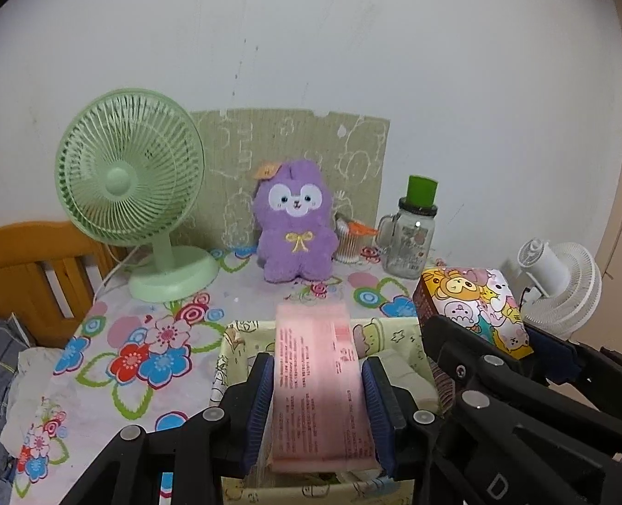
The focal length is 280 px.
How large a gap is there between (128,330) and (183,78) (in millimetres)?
452

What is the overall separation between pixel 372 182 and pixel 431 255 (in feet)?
0.72

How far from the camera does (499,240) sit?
692 mm

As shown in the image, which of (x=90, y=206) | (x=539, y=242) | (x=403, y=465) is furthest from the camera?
(x=539, y=242)

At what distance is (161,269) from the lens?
0.45 m

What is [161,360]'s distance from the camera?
30.7 centimetres

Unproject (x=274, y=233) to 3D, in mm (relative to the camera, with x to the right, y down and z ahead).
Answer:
(-60, -33, 469)

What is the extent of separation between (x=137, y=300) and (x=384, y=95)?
1.949 ft

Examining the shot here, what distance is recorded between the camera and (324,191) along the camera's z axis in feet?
1.66

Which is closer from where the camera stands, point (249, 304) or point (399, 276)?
point (249, 304)

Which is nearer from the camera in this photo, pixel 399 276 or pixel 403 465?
pixel 403 465

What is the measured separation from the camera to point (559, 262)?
54.1 cm

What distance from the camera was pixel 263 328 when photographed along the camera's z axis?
0.24m

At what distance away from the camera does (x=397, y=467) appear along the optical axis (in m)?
0.06

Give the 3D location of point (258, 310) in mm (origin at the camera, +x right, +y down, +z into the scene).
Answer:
(-79, 86, 416)

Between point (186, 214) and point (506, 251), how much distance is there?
838mm

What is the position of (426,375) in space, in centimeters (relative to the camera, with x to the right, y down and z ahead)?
(11.1, 11.5, 23.7)

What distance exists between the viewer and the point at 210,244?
1.930 feet

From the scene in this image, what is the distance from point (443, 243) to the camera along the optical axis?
2.205ft

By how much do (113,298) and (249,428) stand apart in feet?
1.56

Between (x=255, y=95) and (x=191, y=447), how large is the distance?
544 mm

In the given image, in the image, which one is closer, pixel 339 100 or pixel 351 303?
pixel 351 303

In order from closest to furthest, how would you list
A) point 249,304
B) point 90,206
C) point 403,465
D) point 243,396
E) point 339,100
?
1. point 403,465
2. point 243,396
3. point 90,206
4. point 249,304
5. point 339,100
